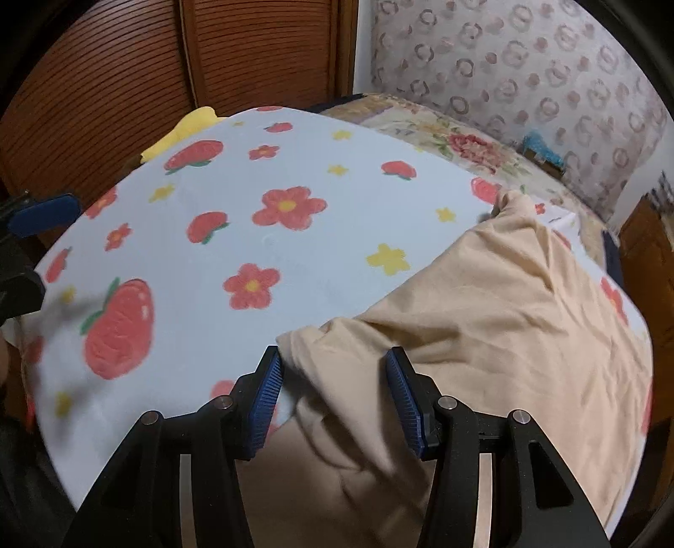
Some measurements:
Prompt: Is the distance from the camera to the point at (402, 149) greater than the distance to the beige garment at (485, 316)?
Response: Yes

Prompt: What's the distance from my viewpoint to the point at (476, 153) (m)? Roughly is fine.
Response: 0.82

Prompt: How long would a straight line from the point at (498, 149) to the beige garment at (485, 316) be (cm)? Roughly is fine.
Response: 116

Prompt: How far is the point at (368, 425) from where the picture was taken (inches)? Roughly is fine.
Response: 4

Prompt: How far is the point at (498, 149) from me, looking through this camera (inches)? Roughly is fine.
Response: 35

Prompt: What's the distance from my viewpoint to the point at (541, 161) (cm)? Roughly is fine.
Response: 107

